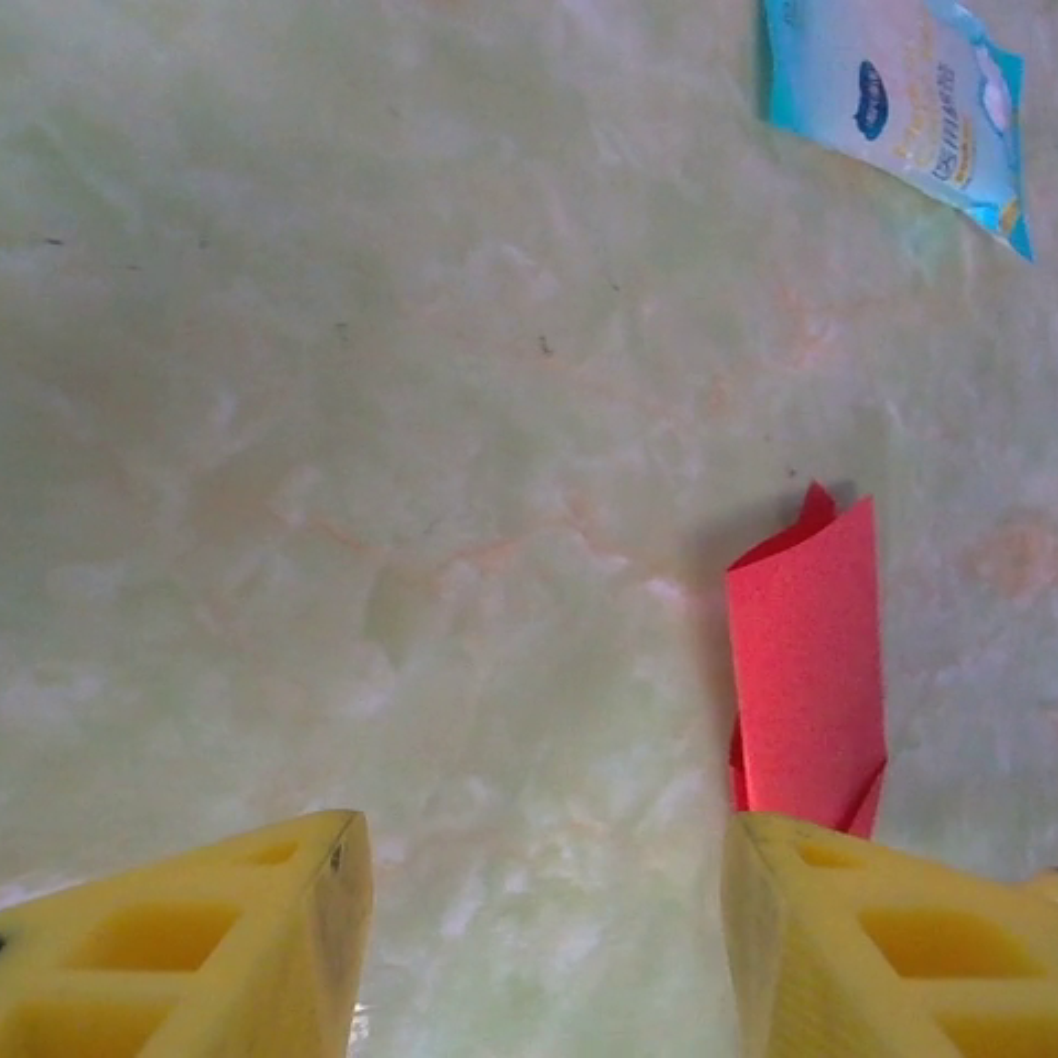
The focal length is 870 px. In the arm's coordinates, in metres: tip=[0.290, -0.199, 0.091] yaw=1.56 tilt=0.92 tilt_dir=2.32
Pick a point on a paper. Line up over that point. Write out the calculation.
Paper: pixel (807, 662)
Spot straight below the gripper: (240, 717)
Gap right in the picture ≈ 0.175 m
Gap up in the picture ≈ 0.002 m
Picture right, in the arm's axes = (cos(yaw), sin(yaw)) = (cos(1.56), sin(1.56)) = (0.011, 1.000)
Picture up, in the arm's axes = (-sin(yaw), cos(yaw)) = (-1.000, 0.011)
Move = gap right * picture right + gap up * picture up = 0.175 * (0.011, 1.000) + 0.002 * (-1.000, 0.011) = (0.000, 0.175) m
Target = tip + move = (0.290, -0.199) + (0.000, 0.175) = (0.290, -0.024) m
Distance to move = sqrt(0.000^2 + 0.175^2) = 0.175 m
Lined up to begin with (within 0.02 m)? 0.175 >= 0.02, so no
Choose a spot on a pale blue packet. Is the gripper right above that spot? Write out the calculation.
Pale blue packet: pixel (900, 100)
Spot straight below the gripper: (240, 717)
Gap right in the picture ≈ 0.212 m
Gap up in the picture ≈ 0.190 m
Picture right, in the arm's axes = (cos(yaw), sin(yaw)) = (cos(1.56), sin(1.56)) = (0.011, 1.000)
Picture up, in the arm's axes = (-sin(yaw), cos(yaw)) = (-1.000, 0.011)
Move = gap right * picture right + gap up * picture up = 0.212 * (0.011, 1.000) + 0.190 * (-1.000, 0.011) = (-0.188, 0.214) m
Target = tip + move = (0.290, -0.199) + (-0.188, 0.214) = (0.102, 0.015) m
Distance to move = sqrt((-0.188)^2 + 0.214^2) = 0.285 m
Lined up (within 0.02 m)? 0.285 >= 0.02, so no
